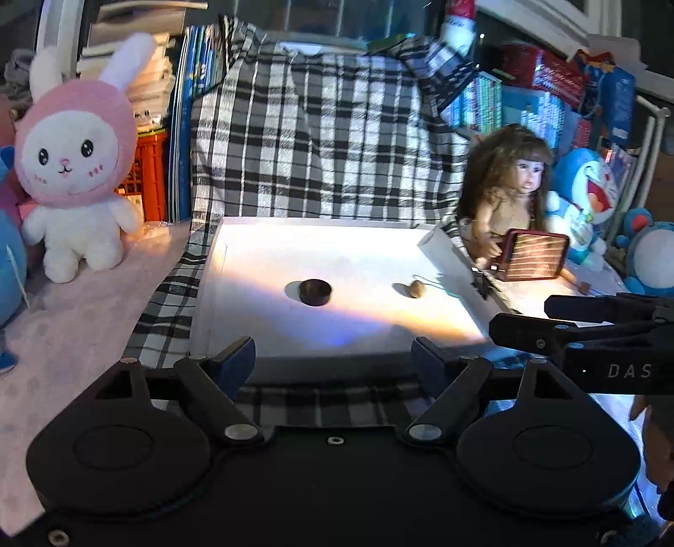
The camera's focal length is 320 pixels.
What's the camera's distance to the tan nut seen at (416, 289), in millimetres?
339 mm.
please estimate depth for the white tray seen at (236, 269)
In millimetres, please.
336 mm.
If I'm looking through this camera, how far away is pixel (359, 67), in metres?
0.391 m.
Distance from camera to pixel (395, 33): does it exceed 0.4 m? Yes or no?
Yes.
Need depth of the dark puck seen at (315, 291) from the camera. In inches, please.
12.4 in.
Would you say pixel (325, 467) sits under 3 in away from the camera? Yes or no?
Yes.
